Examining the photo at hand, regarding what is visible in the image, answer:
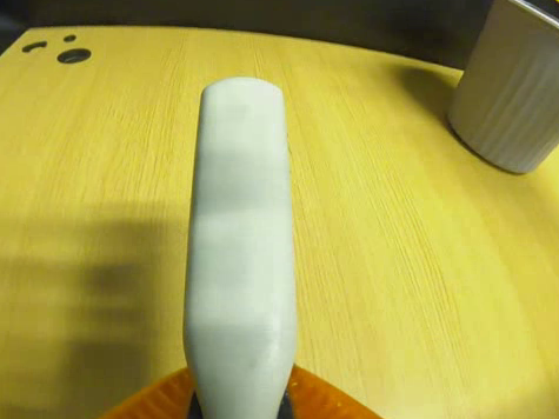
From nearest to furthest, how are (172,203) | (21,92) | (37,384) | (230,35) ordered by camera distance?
(37,384) → (172,203) → (21,92) → (230,35)

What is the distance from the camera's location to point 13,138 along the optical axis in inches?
13.37

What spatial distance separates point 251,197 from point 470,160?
46.0 centimetres

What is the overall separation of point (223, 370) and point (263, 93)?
117 millimetres

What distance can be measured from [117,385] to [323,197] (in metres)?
0.269

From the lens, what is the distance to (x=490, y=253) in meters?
0.372

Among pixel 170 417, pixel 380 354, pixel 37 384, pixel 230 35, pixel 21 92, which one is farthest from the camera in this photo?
pixel 230 35

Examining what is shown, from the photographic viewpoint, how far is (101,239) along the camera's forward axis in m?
0.291

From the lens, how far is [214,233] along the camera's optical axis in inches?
4.62

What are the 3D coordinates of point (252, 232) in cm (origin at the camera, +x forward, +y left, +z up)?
(11.9, 0.8, -0.8)

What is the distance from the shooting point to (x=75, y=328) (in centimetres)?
23.4

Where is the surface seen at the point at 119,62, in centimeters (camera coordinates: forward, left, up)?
(47.6, 23.0, 24.5)

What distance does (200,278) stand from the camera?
11.2cm

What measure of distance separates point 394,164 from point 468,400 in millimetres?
307

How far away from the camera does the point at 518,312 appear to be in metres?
0.325

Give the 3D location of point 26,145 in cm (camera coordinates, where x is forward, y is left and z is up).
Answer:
(33.8, 27.4, 7.9)

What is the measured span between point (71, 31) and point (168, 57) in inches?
8.94

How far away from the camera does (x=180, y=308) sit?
267mm

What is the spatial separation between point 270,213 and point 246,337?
0.046 m

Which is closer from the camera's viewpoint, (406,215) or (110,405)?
(110,405)

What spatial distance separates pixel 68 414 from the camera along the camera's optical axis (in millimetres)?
189

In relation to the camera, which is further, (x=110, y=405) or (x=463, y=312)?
(x=463, y=312)

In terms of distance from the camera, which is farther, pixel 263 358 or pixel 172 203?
pixel 172 203
